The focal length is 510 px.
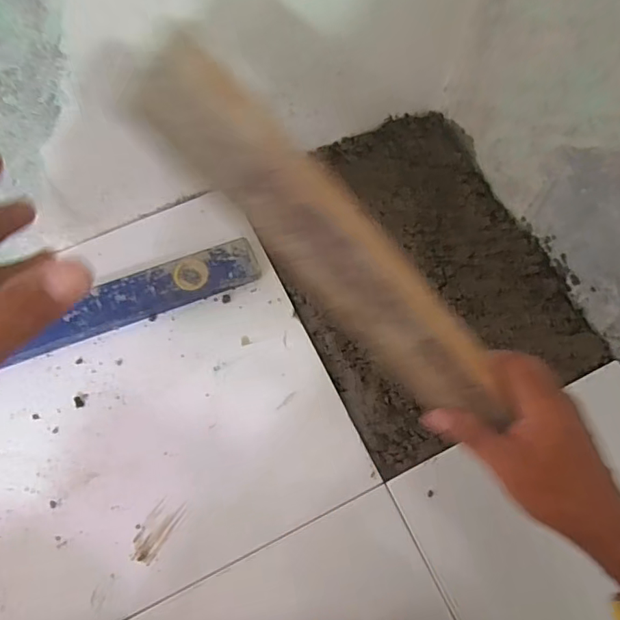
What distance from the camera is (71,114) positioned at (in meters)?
0.454

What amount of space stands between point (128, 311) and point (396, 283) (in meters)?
0.346

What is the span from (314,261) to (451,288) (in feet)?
1.017

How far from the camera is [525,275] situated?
59.0 cm

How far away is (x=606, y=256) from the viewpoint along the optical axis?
0.519m

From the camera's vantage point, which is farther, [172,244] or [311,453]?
[172,244]

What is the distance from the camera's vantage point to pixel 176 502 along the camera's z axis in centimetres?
50.8

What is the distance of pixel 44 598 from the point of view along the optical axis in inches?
18.87

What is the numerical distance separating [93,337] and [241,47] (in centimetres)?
33.9

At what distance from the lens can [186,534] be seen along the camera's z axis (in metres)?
0.501

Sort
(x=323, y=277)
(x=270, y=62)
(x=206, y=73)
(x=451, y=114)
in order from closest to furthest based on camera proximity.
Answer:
(x=206, y=73) → (x=323, y=277) → (x=270, y=62) → (x=451, y=114)

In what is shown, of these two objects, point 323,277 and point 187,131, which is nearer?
point 187,131

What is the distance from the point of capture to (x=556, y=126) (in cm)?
50.8

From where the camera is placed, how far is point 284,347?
563 millimetres

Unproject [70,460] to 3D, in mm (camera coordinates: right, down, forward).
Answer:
(-247, 155, 521)

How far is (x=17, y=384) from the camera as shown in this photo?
0.546 metres

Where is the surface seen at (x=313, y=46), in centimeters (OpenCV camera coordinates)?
(0.4, -26.0, 50.0)

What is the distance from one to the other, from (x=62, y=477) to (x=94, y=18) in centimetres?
42.3

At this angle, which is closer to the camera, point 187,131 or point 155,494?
point 187,131

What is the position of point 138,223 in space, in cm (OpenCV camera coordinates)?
(-20.9, -10.6, 61.8)

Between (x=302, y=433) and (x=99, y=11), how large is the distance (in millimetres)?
418

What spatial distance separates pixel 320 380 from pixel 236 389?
0.092m

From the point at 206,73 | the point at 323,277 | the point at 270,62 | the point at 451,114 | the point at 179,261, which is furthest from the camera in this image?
the point at 451,114
